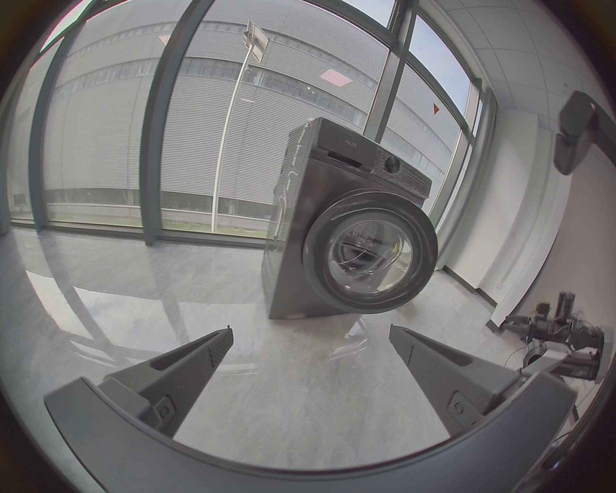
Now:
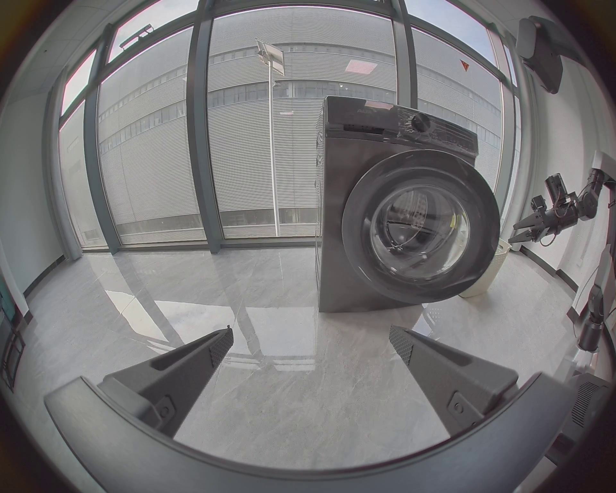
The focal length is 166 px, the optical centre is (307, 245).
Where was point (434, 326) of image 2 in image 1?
[368, 331]
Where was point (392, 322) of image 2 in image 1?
[335, 327]
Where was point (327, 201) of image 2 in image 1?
[296, 217]
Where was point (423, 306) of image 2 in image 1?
[363, 316]
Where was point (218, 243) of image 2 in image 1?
[155, 233]
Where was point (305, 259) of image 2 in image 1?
[251, 262]
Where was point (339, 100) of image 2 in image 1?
[330, 126]
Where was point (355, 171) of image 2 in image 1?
[327, 195]
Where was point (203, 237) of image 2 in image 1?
[138, 223]
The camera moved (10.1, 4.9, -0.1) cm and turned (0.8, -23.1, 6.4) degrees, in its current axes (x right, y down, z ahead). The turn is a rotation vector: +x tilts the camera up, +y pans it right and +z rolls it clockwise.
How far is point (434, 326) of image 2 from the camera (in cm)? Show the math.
Same point in image 1: (368, 331)
Lens distortion: too large to triangulate
Depth: about 62.6 cm
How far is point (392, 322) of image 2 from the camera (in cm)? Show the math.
Same point in image 1: (335, 327)
Lens distortion: too large to triangulate
Depth: about 68.2 cm
